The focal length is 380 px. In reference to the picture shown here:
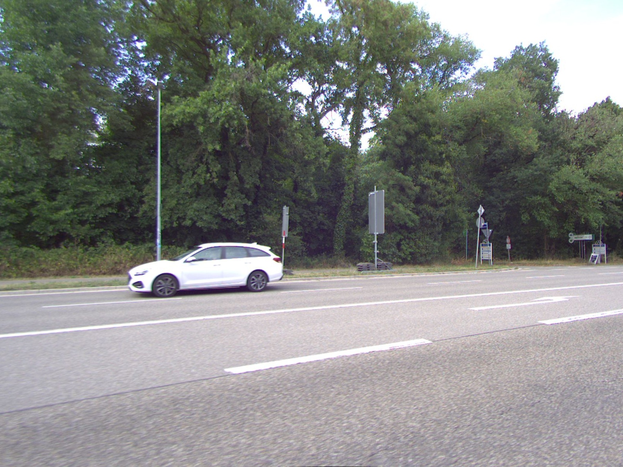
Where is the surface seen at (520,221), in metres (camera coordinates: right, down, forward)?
(22.78, -1.29, 40.39)

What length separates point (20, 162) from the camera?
1964cm

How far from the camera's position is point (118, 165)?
2072 cm

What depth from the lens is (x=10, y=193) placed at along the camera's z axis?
18.6m

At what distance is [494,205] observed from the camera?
3563cm

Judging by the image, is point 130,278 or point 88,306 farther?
point 130,278

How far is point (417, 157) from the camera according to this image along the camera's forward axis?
26422 millimetres

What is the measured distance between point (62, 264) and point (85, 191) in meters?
4.49

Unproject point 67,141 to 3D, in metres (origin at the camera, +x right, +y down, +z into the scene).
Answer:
(-11.16, -4.06, 18.47)

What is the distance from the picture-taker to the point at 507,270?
63.7 ft

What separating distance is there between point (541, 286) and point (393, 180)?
13.2 meters

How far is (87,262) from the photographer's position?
17844 millimetres

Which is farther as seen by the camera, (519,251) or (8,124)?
(519,251)

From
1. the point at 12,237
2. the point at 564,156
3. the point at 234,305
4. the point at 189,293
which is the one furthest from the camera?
the point at 564,156

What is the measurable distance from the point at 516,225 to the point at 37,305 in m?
39.1

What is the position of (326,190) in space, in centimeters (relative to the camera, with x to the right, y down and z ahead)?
(105, -287, 2665)

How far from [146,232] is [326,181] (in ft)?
41.1

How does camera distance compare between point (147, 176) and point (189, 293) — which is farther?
point (147, 176)

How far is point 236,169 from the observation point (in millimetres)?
20484

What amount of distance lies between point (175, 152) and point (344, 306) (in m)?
15.0

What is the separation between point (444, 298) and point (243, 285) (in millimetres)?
6594

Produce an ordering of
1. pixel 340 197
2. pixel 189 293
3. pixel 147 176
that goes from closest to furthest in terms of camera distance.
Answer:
1. pixel 189 293
2. pixel 147 176
3. pixel 340 197

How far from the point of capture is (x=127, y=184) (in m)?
20.2
